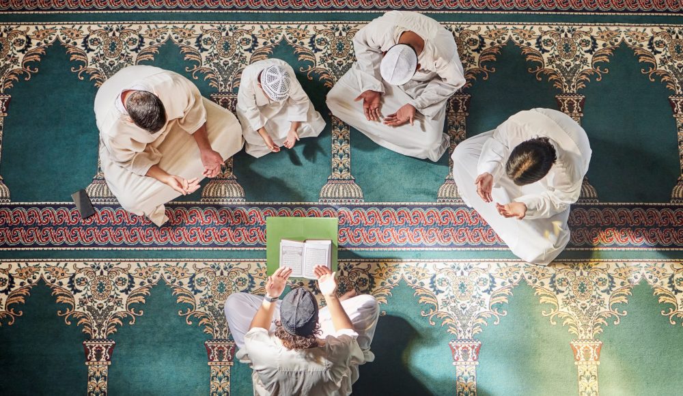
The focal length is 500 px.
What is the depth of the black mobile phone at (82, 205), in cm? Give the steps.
Edges: (76, 191), (89, 217)
Actual size parallel to the image plane ≈ 17.9 cm
Size in the image = √((89 - 76)² + (217 - 191)²) = 29 px
Depth = focal length × actual size / size in the image = 500 × 17.9 / 29 = 308.6 cm
